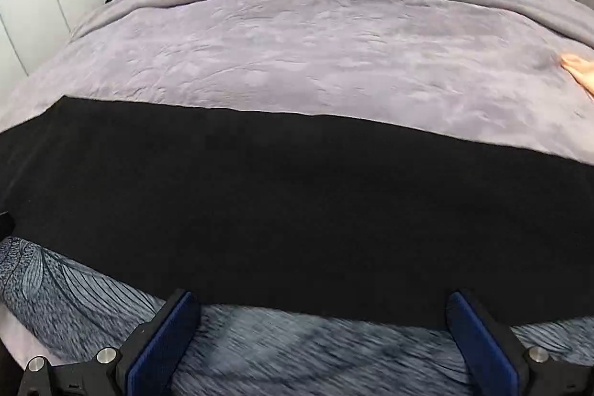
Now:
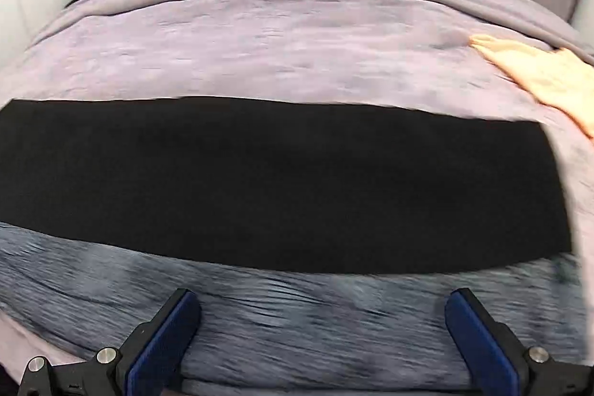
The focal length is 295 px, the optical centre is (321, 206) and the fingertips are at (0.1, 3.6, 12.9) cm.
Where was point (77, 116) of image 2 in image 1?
[160, 124]
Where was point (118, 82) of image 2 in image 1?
[209, 83]
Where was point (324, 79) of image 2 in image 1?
[462, 104]
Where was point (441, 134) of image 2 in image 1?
[592, 187]
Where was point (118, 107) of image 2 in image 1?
[222, 118]
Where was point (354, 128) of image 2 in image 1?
[509, 172]
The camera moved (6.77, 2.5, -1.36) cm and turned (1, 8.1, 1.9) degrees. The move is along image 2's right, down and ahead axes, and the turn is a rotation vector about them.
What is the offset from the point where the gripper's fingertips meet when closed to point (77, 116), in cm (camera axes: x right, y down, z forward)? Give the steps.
Same point in image 1: (160, 124)
Lens distortion: too large to triangulate
Estimated depth: about 17.2 cm
Right of the camera: about -20.2 cm
Down from the camera: about -7.4 cm
Offset = (right, down, depth) - fingertips = (-20.2, -7.4, 17.2) - (0.1, 3.6, 12.9) = (-20.3, -11.0, 4.3) cm
Would the fingertips close on that exact spot? no
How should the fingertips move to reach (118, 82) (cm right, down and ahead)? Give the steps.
Same point in image 1: (209, 83)
Lens distortion: too large to triangulate
Estimated depth: about 21.1 cm
Right of the camera: about -19.1 cm
Down from the camera: about -11.7 cm
Offset = (right, down, depth) - fingertips = (-19.1, -11.7, 21.1) - (0.1, 3.6, 12.9) = (-19.2, -15.3, 8.2) cm
Would the fingertips close on that exact spot? no
